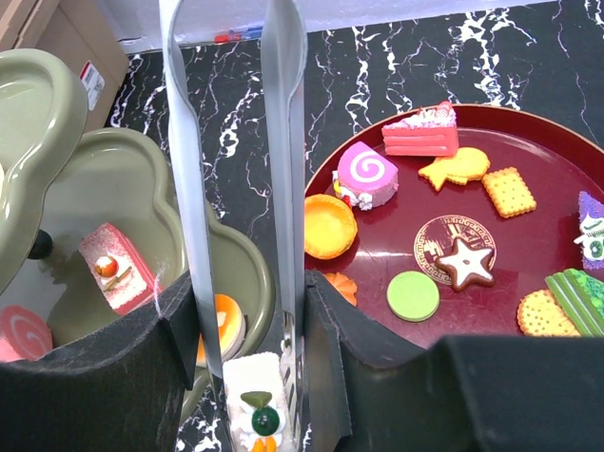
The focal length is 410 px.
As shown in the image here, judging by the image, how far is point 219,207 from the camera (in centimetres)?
46.7

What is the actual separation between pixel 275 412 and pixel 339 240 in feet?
0.662

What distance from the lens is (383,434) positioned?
54mm

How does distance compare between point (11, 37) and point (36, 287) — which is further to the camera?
point (11, 37)

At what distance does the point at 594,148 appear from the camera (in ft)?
1.253

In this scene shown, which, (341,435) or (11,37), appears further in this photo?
(11,37)

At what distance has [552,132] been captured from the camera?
404mm

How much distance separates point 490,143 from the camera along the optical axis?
430 millimetres

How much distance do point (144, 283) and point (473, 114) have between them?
35.9 centimetres

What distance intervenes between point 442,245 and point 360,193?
90 mm

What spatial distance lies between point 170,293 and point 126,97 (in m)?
0.558

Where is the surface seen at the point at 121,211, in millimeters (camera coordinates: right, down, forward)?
(-144, -12, 318)

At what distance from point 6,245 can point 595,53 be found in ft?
1.836

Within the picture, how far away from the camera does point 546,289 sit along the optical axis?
0.359 metres

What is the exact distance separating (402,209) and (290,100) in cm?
34.1

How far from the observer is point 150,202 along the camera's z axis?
1.025 feet

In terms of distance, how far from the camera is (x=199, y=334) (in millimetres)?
122

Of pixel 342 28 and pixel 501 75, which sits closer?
pixel 501 75

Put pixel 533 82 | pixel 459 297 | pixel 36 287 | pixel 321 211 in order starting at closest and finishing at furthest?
pixel 36 287, pixel 459 297, pixel 321 211, pixel 533 82

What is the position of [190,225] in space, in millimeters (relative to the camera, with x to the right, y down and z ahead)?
(-26, 0, 96)

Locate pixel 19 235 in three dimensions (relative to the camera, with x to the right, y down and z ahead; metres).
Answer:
(-0.130, 0.005, 0.181)

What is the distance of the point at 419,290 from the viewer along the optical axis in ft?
1.216

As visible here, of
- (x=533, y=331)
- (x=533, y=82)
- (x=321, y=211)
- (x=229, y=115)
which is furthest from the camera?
(x=229, y=115)
